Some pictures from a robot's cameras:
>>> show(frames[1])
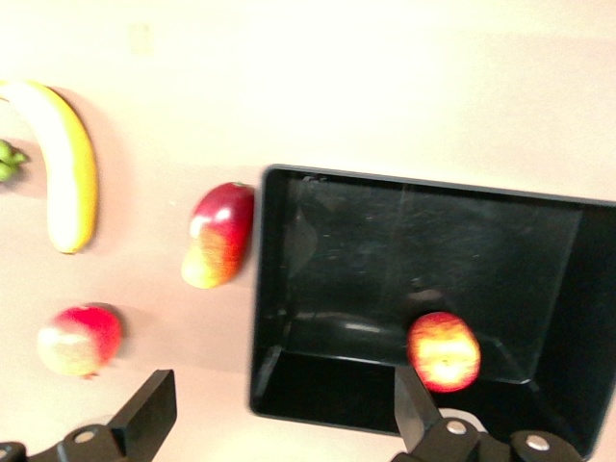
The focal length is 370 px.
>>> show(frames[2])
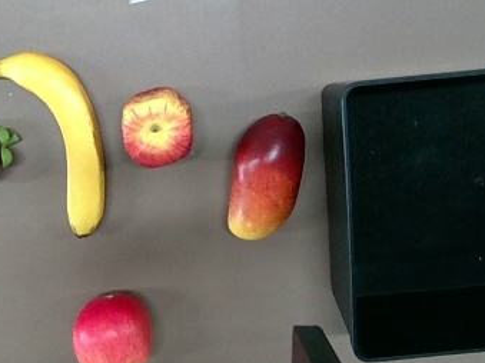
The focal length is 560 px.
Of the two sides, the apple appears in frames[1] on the right.
